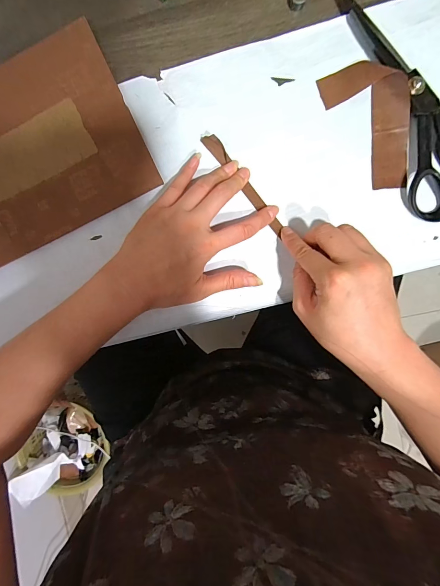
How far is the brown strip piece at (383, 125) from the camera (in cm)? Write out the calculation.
Edge pixels: (349, 65), (404, 186)
True size ≈ 12.7 cm
Size in pixels = sqrt((404 - 349)^2 + (186 - 65)^2) = 133 px
Focal length ≈ 310 px
Distance = focal length * true size / size in pixels = 310 * 12.7 / 133 = 29.6 cm
